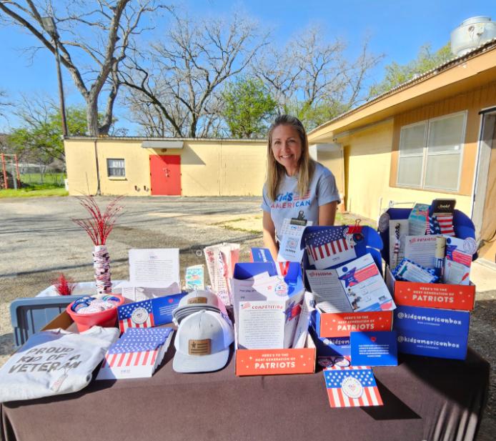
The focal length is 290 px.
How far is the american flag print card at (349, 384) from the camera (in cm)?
100.6
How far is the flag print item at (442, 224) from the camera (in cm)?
118.9
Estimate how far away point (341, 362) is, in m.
1.089
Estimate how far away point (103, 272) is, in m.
1.512
